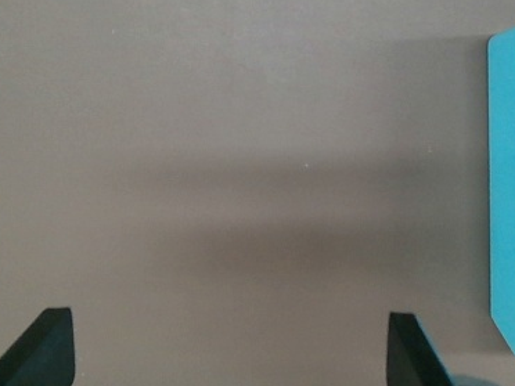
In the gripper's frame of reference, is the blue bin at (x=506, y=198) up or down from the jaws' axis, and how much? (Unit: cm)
It's 4.3 cm down in the gripper's frame.
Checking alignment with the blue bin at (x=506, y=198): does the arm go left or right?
From what I can see, right.
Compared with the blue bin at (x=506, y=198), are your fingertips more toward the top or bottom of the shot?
The fingertips are nearer the bottom of the shot than the blue bin at (x=506, y=198).
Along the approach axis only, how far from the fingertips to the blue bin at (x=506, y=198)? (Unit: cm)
33.2 cm or so.
